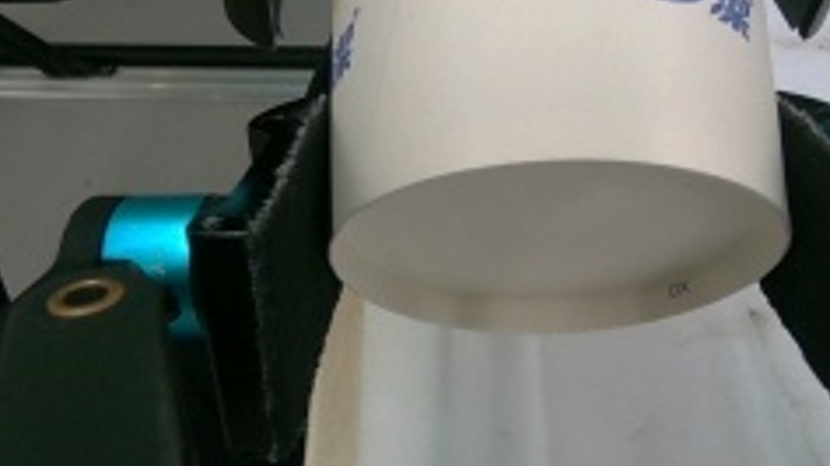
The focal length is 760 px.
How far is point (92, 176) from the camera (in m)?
1.250
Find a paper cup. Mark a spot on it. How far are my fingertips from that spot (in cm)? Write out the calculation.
Where the fingertips would meet: at (546, 236), depth ~ 11.2 cm
Paper cup: at (562, 194), depth ~ 8.1 cm
Ahead = object depth - fingertip depth = 8.1 - 11.2 = -3.1 cm
Right of the fingertips ~ -0.1 cm
Down from the fingertips ~ -0.6 cm
Distance = sqrt(ahead**2 + right**2 + down**2) = sqrt((-3.1)**2 + (-0.1)**2 + (-0.6)**2) = 3.2 cm
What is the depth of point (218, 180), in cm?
124.5
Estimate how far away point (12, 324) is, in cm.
6.6
